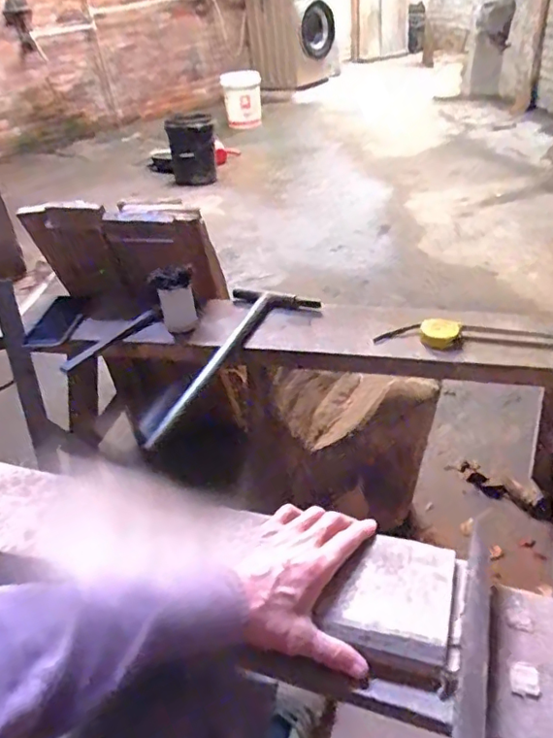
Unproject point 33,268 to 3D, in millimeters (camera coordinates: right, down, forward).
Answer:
(-1034, -427, 2329)

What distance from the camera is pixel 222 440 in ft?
3.242

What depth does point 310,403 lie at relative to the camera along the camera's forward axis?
1026mm

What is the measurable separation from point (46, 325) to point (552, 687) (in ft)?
3.000

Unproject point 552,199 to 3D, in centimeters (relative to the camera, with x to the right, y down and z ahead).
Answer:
(128.6, -78.9, 255.2)

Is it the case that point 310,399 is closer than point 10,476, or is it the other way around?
point 10,476

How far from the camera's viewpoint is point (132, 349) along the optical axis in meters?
0.942

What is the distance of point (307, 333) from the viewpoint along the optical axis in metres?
0.902

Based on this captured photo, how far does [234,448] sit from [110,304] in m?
0.336

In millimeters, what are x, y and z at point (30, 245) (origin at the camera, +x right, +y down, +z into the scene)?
(-1013, -509, 2255)

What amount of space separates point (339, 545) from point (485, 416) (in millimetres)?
1156

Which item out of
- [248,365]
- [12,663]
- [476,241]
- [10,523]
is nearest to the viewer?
[12,663]

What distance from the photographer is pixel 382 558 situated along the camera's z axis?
0.501 meters

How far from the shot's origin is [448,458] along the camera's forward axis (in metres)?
1.357

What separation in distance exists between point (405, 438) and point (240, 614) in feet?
2.004

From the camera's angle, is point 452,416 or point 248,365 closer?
point 248,365

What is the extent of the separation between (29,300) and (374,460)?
73.0cm

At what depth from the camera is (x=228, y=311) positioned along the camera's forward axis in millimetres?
977

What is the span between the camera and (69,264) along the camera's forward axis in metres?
1.008

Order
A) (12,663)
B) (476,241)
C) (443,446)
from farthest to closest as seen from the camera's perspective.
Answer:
1. (476,241)
2. (443,446)
3. (12,663)

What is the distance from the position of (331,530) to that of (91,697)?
9.19 inches

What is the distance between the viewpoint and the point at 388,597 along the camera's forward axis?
470 millimetres

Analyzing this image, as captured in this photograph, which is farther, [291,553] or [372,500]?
[372,500]
